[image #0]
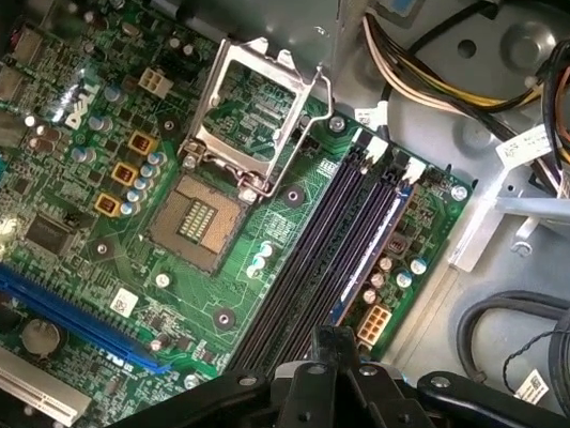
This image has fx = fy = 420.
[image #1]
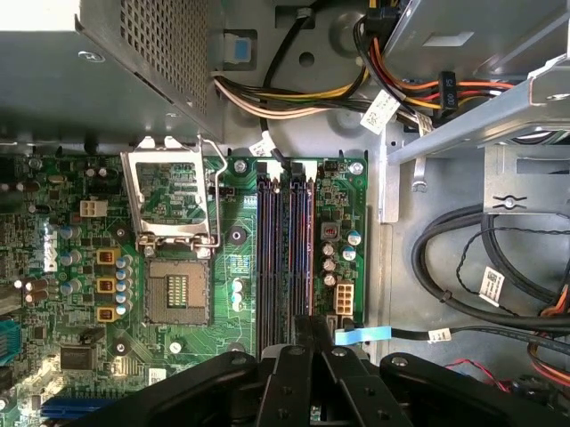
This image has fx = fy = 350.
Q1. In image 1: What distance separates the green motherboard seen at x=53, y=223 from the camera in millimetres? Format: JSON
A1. {"estimate_mm": 224}

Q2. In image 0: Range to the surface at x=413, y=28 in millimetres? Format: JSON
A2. {"estimate_mm": 221}

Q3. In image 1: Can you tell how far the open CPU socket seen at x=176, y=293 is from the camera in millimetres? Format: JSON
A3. {"estimate_mm": 223}

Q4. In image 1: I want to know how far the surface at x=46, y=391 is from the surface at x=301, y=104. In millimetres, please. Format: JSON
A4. {"estimate_mm": 249}

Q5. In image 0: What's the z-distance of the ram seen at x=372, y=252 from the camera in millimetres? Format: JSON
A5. {"estimate_mm": 186}

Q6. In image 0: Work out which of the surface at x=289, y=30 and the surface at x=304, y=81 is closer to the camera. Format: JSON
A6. {"estimate": "surface at x=289, y=30"}

